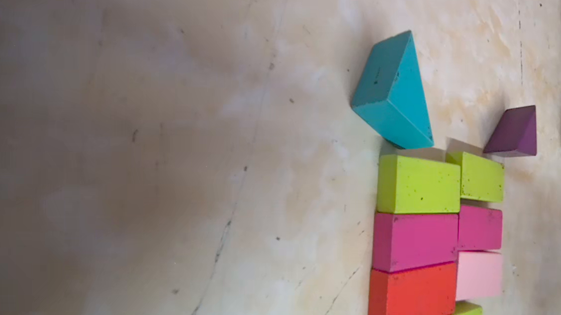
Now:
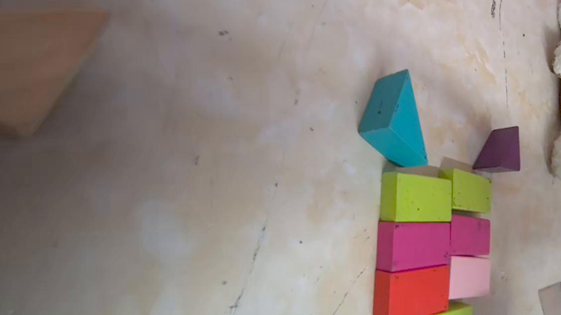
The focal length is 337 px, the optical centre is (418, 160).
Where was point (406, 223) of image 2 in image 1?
[407, 215]
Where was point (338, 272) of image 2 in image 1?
[326, 273]
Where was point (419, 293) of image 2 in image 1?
[422, 295]
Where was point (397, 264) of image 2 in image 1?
[397, 263]
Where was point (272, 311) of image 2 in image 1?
out of view
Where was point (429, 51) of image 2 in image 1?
[436, 15]
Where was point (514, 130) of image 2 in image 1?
[530, 110]
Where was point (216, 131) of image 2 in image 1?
[162, 99]
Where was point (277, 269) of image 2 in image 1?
[248, 272]
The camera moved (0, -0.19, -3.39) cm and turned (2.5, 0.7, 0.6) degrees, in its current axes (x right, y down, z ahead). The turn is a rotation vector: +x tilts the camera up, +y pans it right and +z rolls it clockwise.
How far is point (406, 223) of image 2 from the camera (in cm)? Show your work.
Match in image 1: (407, 215)
Lens distortion: small
Without the rotation = (407, 215) rotated by (-2.5, -0.7, -0.6) degrees = (403, 230)
Shift in y = 230 − 223 = 7 px, too small to triangulate
Estimated depth ≈ 21.6 cm
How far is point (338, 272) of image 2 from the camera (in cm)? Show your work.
Match in image 1: (326, 273)
Lens distortion: small, but non-square pixels can throw off triangulation
Estimated depth ≈ 19.3 cm
